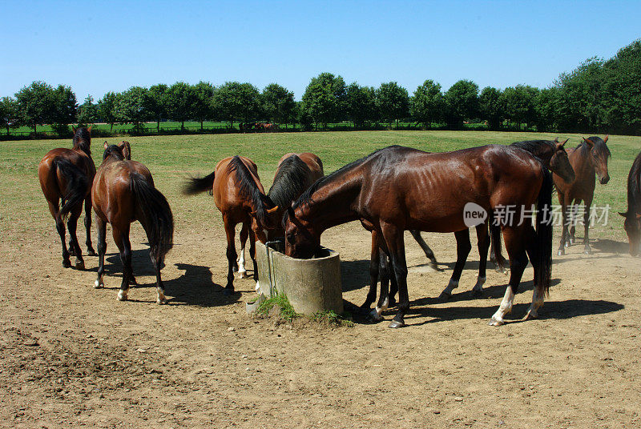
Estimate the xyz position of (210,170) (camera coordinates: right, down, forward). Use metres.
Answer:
(-6.00, -2.42, 24.67)

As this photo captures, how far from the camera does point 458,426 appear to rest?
366 centimetres

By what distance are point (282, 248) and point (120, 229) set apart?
8.52 ft

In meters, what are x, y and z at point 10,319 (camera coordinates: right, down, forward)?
(-4.14, 1.41, 6.05)

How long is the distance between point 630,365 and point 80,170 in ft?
31.1

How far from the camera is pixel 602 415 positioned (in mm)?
3730

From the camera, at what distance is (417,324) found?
242 inches

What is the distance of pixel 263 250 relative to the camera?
6.82 metres

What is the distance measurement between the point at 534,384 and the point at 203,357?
3487 millimetres

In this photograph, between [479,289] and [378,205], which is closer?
[378,205]

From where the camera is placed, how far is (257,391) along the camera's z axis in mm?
4379

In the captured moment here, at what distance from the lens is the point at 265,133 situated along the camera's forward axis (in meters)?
62.4

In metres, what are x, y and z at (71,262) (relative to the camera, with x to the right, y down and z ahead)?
(-5.15, 0.99, 9.38)

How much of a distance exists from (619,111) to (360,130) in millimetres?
34009

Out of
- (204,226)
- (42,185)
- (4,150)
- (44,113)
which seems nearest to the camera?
(42,185)

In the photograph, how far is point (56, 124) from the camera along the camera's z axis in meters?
58.5

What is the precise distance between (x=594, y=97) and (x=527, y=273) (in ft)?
213

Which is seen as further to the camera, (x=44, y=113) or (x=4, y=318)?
(x=44, y=113)

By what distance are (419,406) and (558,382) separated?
1.42 metres

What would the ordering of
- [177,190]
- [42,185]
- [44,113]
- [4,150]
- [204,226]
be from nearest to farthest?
1. [42,185]
2. [204,226]
3. [177,190]
4. [4,150]
5. [44,113]

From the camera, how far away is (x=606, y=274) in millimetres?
7637

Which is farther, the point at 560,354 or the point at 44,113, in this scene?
the point at 44,113

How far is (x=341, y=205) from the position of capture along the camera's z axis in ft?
21.0
